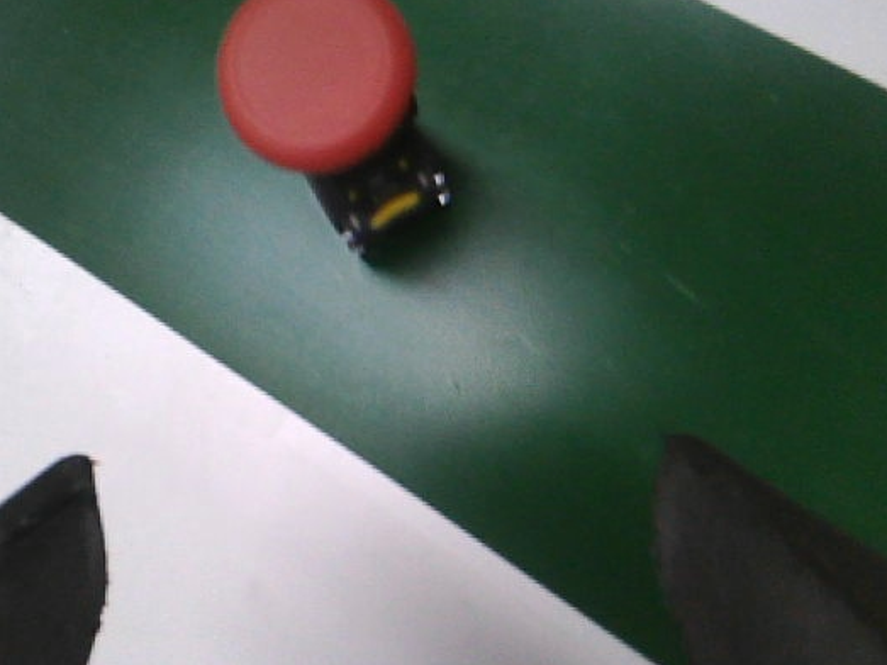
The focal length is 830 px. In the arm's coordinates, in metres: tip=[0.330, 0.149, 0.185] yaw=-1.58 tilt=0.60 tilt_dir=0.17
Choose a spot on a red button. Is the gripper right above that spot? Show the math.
Red button: pixel (326, 82)
Where the gripper would land: (439, 497)
Gap right in the image ≈ -0.012 m
Gap up in the image ≈ 0.073 m
Image right, in the arm's axes = (cos(yaw), sin(yaw)) = (cos(-1.58), sin(-1.58)) = (-0.009, -1.000)
Image up, in the arm's axes = (-sin(yaw), cos(yaw)) = (1.000, -0.009)
Move = gap right · image right + gap up · image up = -0.012 · (-0.009, -1.000) + 0.073 · (1.000, -0.009) = (0.073, 0.011) m
New position = tip + move = (0.330, 0.149) + (0.073, 0.011) = (0.403, 0.160) m
Distance to move = √(0.073² + 0.011²) = 0.074 m
Lined up (within 0.02 m)? 0.074 ≥ 0.02, so no
